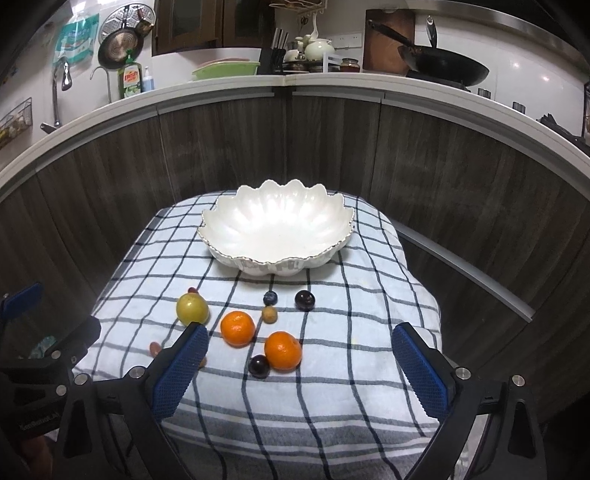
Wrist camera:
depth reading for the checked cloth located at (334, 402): 20.4 cm
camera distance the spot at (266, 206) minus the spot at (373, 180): -9.0 cm
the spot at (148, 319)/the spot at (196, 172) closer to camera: the spot at (148, 319)
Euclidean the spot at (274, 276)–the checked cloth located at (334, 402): 22.1 cm
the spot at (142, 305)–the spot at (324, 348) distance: 29.8 cm
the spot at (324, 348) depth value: 26.6 cm
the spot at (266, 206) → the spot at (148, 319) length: 34.2 cm
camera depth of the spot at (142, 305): 31.4 cm
